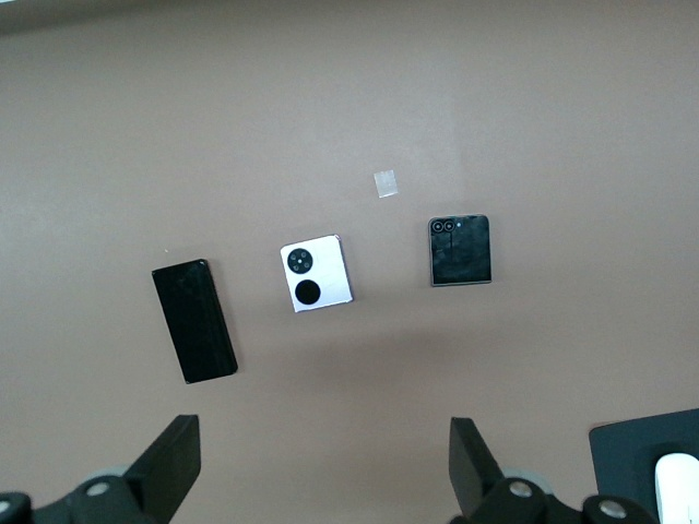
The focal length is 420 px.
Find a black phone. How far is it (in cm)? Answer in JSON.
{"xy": [186, 288], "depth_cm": 54.6}
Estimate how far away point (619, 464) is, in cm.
54.4
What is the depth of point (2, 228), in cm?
56.0
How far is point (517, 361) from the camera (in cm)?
54.0
